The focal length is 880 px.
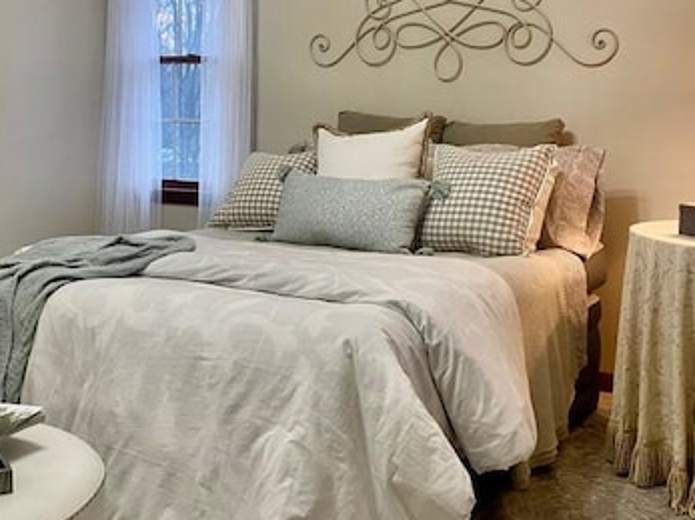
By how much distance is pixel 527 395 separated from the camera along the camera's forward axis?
7.64ft

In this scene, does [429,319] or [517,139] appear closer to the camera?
[429,319]

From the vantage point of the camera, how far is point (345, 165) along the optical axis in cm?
326

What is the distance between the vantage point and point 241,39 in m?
4.18

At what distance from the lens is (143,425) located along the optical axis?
208 cm

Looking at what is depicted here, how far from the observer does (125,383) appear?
2.11 m

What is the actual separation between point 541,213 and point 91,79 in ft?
9.07

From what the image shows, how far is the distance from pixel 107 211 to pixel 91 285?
2.48 metres

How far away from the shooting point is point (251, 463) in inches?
76.6

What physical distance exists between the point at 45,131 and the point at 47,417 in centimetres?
251

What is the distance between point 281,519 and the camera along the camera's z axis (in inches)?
73.7

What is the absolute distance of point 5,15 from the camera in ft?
13.3

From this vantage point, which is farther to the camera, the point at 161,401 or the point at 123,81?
the point at 123,81

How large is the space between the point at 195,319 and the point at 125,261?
19.9 inches

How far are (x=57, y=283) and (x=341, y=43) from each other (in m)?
2.18

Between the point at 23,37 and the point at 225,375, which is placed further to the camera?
the point at 23,37

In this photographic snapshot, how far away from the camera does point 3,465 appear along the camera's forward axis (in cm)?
159

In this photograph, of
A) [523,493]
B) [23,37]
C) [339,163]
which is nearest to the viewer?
[523,493]

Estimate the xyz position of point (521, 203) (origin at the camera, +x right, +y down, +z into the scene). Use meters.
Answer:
(0.57, -0.19, 2.87)

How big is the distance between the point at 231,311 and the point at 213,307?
55 millimetres

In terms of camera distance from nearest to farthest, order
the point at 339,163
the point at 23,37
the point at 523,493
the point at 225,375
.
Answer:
the point at 225,375 → the point at 523,493 → the point at 339,163 → the point at 23,37

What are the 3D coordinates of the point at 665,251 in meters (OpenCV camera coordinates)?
(0.91, -0.03, 2.53)

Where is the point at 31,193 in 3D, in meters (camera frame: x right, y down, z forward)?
(-1.58, -0.34, 4.34)
